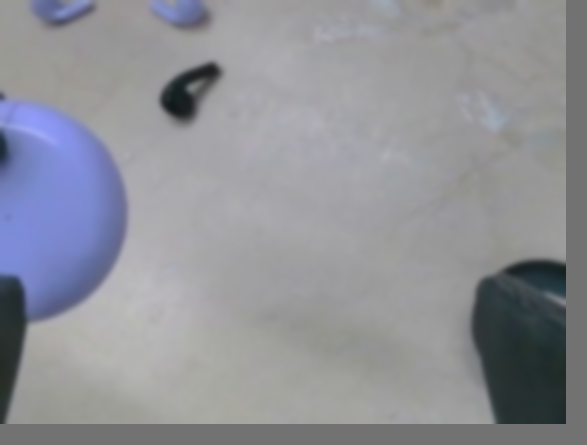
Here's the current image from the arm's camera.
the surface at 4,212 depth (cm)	15.9
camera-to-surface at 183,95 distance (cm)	35.6
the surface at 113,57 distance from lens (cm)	38.5
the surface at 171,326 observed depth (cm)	33.1
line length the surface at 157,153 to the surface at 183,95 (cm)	3.0
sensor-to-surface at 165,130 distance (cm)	36.3
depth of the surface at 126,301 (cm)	34.1
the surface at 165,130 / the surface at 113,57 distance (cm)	5.5
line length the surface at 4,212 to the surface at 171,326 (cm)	18.0
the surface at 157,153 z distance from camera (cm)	36.0
